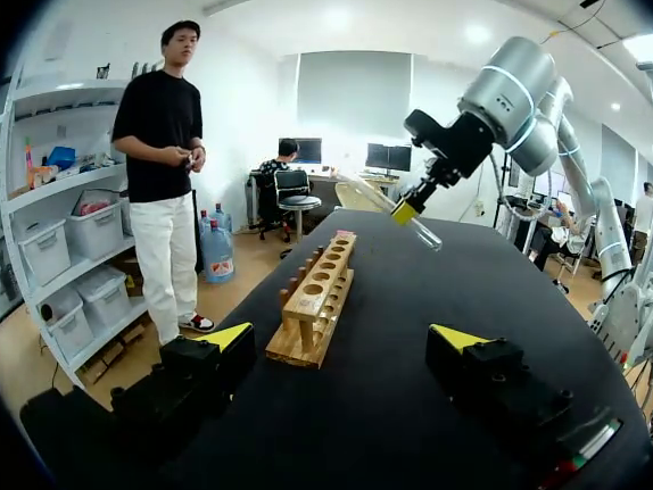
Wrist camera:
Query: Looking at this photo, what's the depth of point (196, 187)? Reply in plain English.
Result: Roughly 2.0 m.
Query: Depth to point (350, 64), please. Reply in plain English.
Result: It's roughly 2.3 m from the lens.
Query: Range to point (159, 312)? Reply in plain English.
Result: Its depth is about 0.9 m.
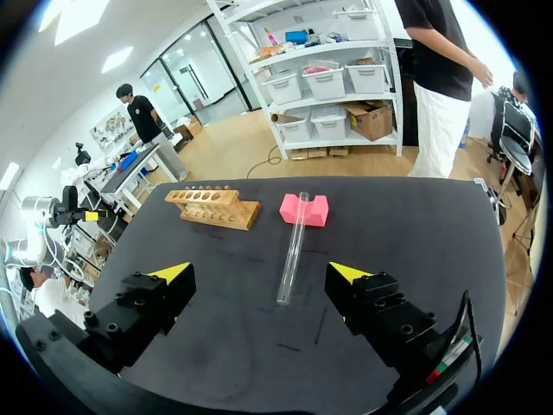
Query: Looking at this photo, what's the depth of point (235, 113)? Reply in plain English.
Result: Roughly 3.7 m.
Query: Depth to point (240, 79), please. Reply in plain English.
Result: It's roughly 3.0 m from the lens.
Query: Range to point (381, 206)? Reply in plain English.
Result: Its depth is about 0.3 m.
